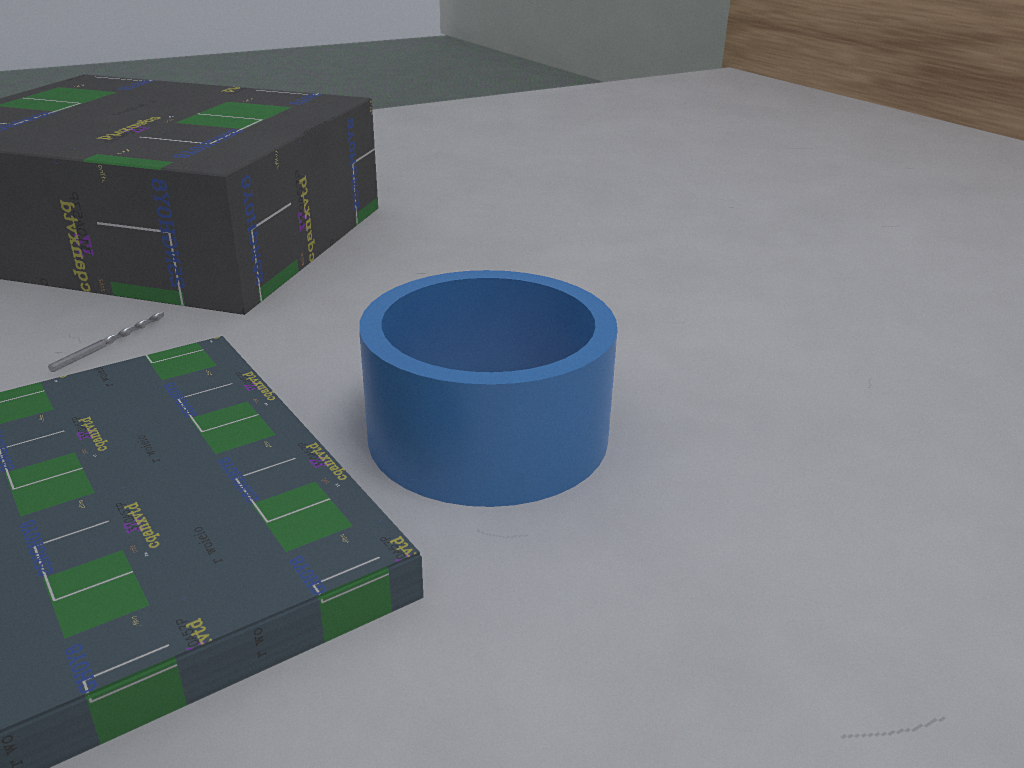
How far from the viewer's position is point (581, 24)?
4.13 meters

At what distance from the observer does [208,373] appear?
34.7cm

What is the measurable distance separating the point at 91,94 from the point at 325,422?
0.31 m

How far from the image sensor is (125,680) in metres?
0.22

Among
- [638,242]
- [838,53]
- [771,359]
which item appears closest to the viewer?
[771,359]

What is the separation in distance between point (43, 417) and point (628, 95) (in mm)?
672

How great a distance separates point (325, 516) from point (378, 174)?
0.40m

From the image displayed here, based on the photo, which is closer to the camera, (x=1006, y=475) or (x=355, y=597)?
(x=355, y=597)

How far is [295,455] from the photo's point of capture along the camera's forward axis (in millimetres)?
300

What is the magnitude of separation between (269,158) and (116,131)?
91 mm

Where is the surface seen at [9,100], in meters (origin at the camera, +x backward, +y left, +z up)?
(-0.510, 0.285, 0.161)

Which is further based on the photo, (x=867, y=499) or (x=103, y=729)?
(x=867, y=499)

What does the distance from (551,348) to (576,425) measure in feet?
0.21

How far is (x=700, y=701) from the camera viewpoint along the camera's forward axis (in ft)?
0.77

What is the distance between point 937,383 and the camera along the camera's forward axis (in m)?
0.38

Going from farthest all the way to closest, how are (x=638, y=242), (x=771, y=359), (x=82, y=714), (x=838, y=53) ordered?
(x=838, y=53), (x=638, y=242), (x=771, y=359), (x=82, y=714)

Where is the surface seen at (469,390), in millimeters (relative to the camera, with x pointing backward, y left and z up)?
(-283, 13, -2)

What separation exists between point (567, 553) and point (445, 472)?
49 millimetres

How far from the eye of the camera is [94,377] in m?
0.34

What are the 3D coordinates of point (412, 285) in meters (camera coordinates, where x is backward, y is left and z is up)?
(-0.346, 0.038, 0.038)

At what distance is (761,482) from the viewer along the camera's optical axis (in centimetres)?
32.0

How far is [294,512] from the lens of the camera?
27.4 centimetres
